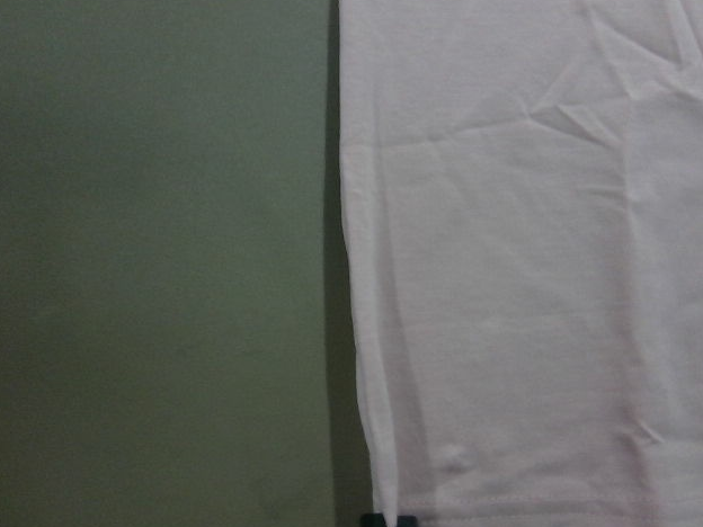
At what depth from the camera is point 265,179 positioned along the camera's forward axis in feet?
0.568

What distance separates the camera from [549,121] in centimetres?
18.6

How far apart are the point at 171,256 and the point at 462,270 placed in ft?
0.312

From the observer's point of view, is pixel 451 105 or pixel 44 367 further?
pixel 451 105

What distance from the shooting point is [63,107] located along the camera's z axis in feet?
0.553

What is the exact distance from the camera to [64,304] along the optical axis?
0.532 feet

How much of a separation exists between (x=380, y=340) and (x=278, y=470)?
0.051m

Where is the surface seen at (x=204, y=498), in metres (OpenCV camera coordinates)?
(-0.045, 0.072, 0.160)

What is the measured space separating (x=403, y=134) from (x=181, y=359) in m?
0.104

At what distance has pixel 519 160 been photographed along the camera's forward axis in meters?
0.183

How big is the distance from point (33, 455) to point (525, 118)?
0.193 m

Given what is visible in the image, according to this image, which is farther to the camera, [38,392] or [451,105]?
[451,105]

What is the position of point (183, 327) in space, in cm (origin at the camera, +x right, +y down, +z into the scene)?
(-5.3, 2.0, 16.5)

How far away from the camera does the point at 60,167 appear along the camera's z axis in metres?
0.167

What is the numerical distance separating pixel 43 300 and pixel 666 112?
22.1 centimetres

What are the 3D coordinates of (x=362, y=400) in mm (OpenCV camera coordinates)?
(3, 44, 167)

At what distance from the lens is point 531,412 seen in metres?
0.173

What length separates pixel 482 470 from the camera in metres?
0.170

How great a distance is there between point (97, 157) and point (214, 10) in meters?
0.063

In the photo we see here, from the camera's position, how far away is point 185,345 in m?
0.165

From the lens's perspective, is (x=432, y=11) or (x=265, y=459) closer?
(x=265, y=459)
